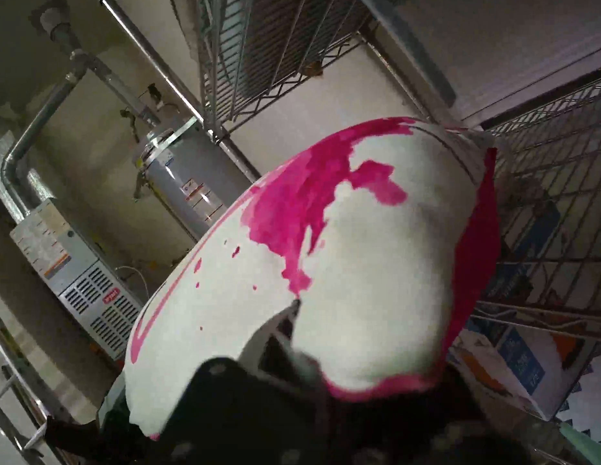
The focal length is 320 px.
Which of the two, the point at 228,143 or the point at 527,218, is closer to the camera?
the point at 527,218

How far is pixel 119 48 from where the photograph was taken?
2.58 meters

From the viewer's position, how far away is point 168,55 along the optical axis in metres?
2.11

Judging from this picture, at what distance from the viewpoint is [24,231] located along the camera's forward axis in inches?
68.54

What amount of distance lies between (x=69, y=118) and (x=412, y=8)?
288.8 cm

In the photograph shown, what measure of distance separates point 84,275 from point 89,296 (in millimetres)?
128

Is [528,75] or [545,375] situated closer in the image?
[545,375]

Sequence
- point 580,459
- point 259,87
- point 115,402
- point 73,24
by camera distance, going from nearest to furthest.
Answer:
point 115,402 < point 580,459 < point 259,87 < point 73,24

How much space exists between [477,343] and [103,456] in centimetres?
46.7

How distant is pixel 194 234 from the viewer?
234.1cm

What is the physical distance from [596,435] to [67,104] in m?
3.51

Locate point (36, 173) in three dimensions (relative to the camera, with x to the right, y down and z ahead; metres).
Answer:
(-1.799, -0.389, 1.948)

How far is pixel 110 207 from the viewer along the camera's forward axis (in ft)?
8.35

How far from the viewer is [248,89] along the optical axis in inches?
21.09

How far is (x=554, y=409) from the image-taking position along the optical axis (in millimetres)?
420

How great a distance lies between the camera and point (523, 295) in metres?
0.41

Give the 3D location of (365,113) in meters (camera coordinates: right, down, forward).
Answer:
(0.212, -0.399, 1.015)

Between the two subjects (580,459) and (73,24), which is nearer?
(580,459)

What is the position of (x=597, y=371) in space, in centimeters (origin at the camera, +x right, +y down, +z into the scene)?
(45.3, 22.1, 38.1)

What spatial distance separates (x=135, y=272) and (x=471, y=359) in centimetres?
219.9

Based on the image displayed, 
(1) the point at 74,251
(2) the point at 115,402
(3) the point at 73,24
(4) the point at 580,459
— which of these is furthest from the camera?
(3) the point at 73,24

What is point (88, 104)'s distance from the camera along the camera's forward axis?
251.6cm

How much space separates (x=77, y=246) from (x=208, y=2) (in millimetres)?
2036
